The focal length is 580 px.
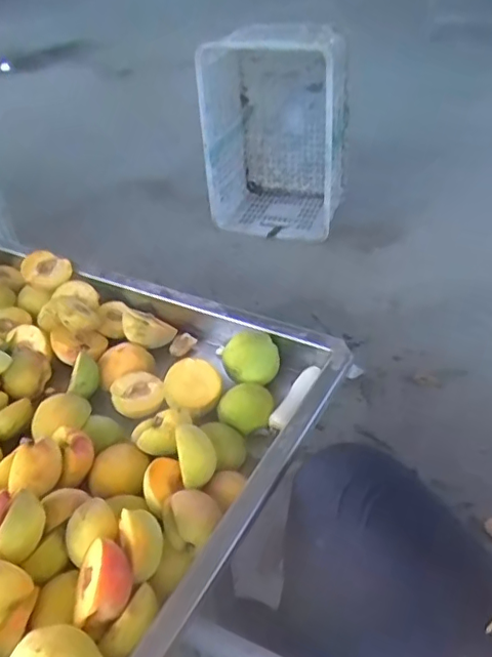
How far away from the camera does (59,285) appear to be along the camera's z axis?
755 millimetres

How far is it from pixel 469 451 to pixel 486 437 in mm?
49

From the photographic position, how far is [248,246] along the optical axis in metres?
1.707

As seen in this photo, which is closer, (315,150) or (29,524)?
(29,524)

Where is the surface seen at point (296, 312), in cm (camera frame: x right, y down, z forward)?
(12.2, -3.9, 139.0)

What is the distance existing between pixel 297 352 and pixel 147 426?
0.630ft

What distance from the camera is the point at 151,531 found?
18.18 inches

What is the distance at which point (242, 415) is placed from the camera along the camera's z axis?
1.974 ft

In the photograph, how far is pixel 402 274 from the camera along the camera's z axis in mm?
1480

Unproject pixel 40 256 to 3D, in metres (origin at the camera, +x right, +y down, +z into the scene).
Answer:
(-0.268, -0.094, 0.766)

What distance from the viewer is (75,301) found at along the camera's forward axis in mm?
712

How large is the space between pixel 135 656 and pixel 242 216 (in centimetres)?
143.3

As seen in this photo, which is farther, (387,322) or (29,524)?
(387,322)

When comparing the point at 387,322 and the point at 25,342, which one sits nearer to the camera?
the point at 25,342

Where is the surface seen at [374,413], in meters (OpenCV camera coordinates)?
(0.247, 0.163, 1.107)

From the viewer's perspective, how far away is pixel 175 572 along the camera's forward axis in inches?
18.48

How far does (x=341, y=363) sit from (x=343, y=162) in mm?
1108

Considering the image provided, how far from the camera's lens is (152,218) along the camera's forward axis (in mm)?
1845

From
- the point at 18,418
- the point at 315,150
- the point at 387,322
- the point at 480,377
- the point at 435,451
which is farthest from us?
the point at 315,150

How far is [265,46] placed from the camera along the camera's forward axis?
1.392 meters

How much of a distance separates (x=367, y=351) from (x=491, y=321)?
28.5cm

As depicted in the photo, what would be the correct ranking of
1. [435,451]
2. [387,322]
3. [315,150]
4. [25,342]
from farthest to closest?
[315,150] > [387,322] > [435,451] > [25,342]

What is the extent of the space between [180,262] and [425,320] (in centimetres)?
85.3
